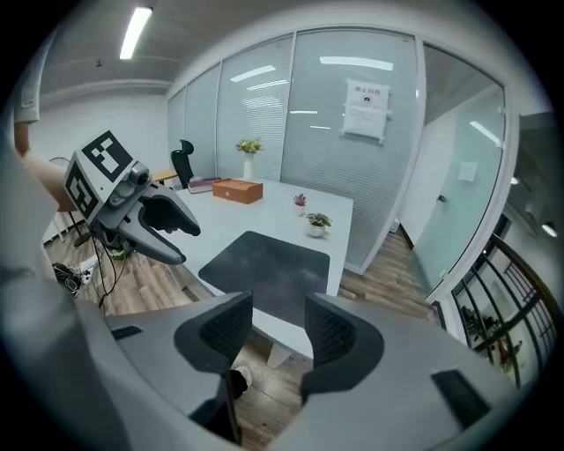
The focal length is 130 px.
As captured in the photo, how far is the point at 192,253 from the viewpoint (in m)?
0.300

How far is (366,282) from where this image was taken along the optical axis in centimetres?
116.7

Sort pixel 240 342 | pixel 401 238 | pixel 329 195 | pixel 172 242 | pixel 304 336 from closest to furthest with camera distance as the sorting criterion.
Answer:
1. pixel 240 342
2. pixel 304 336
3. pixel 172 242
4. pixel 329 195
5. pixel 401 238

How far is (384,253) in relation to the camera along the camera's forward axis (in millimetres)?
1613

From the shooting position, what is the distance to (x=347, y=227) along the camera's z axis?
0.508 meters

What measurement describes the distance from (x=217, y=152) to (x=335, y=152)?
1600 millimetres

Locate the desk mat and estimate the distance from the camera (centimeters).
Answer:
(269, 268), 29.0 centimeters

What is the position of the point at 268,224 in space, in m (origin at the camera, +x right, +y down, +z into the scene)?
(-0.041, -0.010, 0.470)

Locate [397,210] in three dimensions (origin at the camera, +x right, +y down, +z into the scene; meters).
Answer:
(0.972, -0.140, 0.889)

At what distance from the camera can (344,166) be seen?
100.6 centimetres

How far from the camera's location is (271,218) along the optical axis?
0.512 meters

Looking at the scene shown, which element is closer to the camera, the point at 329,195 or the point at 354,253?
the point at 329,195

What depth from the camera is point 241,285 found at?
0.793 feet

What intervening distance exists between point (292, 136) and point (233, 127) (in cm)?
82.5

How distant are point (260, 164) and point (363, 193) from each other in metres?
1.084

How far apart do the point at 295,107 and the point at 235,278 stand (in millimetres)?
1422

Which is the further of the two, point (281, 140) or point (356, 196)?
point (281, 140)

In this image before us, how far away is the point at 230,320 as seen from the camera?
71 mm
